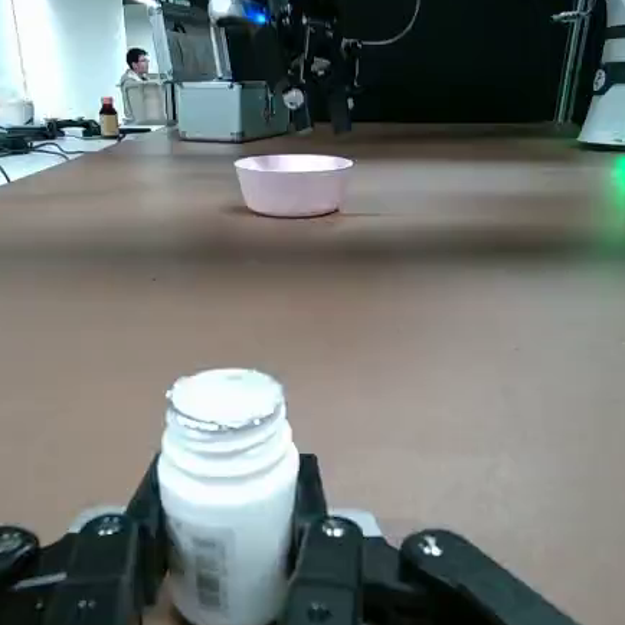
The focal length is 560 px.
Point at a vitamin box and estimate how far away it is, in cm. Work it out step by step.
Location: (231, 529)
Edge pixels: (162, 501), (294, 501)
Apparent size = 294 - 162 = 132 px
Physical size ≈ 2.9 cm
Distance from the camera = focal length · physical size / apparent size = 560 · 2.9 / 132 = 12.3 cm
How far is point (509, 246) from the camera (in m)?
0.446
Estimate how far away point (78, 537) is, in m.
0.106
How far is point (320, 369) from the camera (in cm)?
26.3
